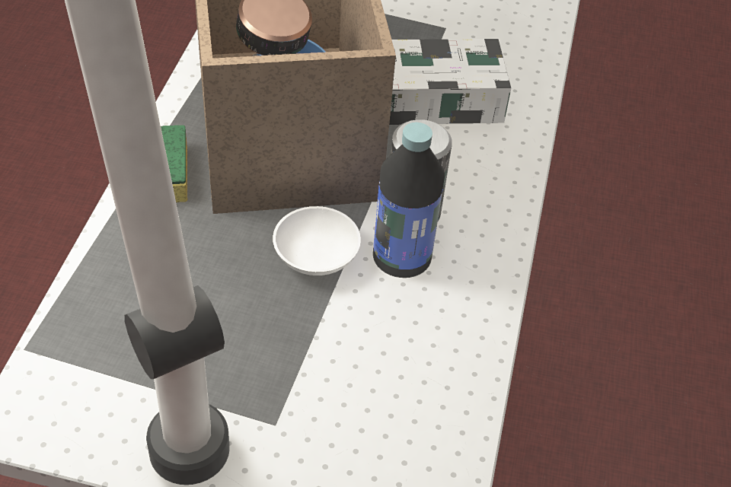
Is the surface at (655, 387) more remote from the camera than the bottle at pixel (408, 205)?
Yes.
Tell me the distance from the camera to the bowl at pixel (316, 240). Reply in plain English.
The bowl at pixel (316, 240) has a depth from the camera of 1.23m.
More than 2m between the camera and the can at pixel (273, 26)?
No.
Check: the box at pixel (449, 81) nearer than 2.2m to camera?
Yes.
What is the distance between the camera and the surface at (324, 135)? Reply in plain English.
The depth of the surface at (324, 135) is 1.19m.
What is the distance between the camera and the surface at (686, 7)? Reply in plain English.
Along the camera's viewing axis, the surface at (686, 7) is 2.83m out.
What is the distance between the camera and the surface at (77, 78)? Reply in plain English.
The distance from the camera to the surface at (77, 78) is 2.50m.
